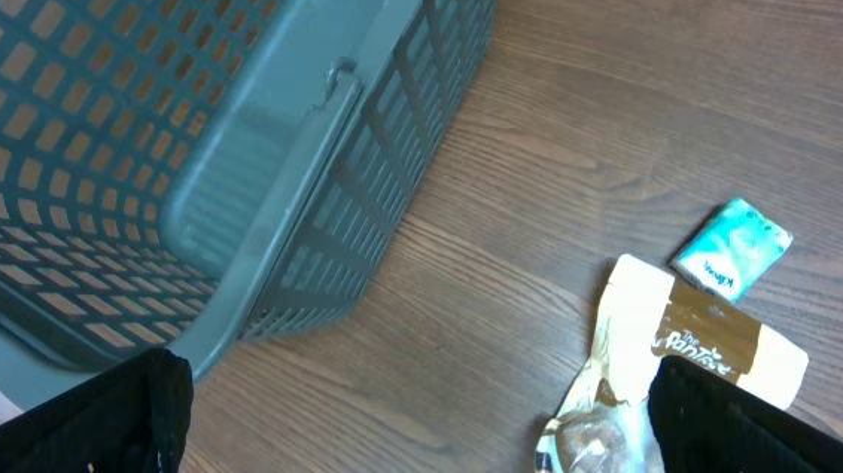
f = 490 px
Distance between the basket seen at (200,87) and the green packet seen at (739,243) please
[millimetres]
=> 495
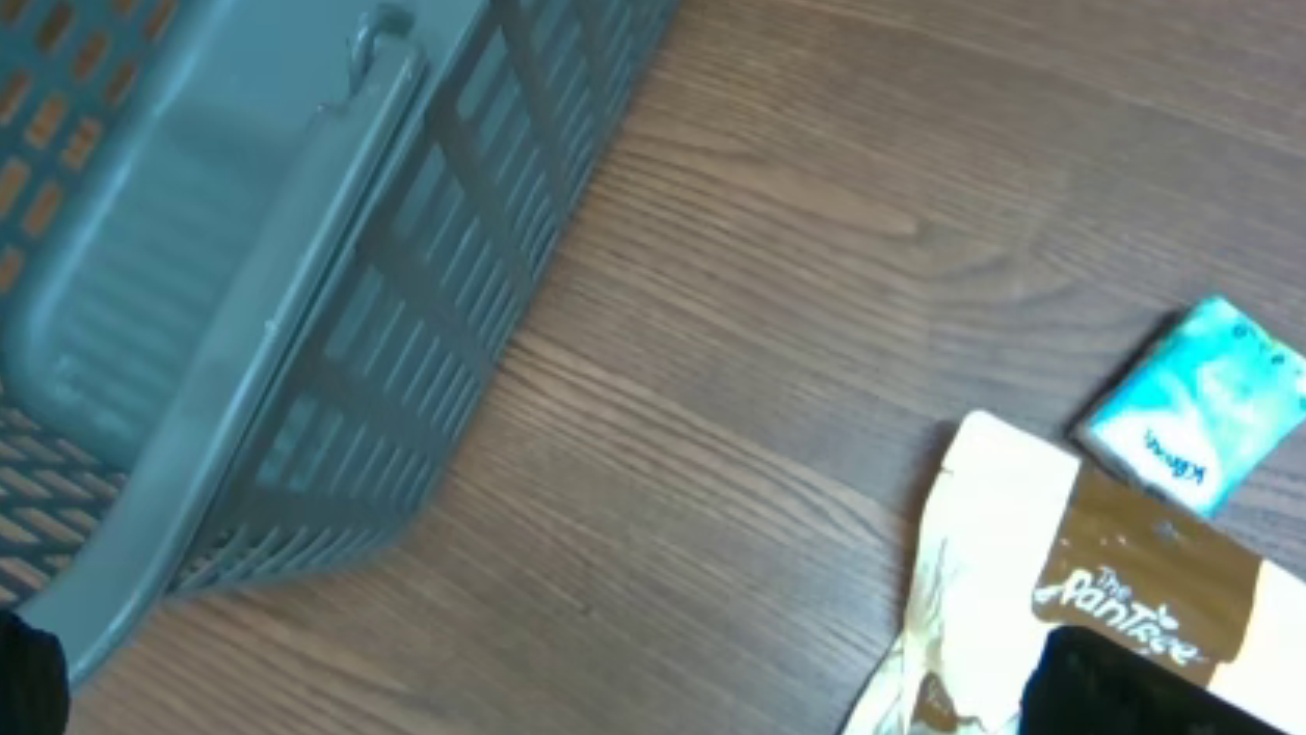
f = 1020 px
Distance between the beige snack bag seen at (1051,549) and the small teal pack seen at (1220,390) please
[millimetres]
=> 94
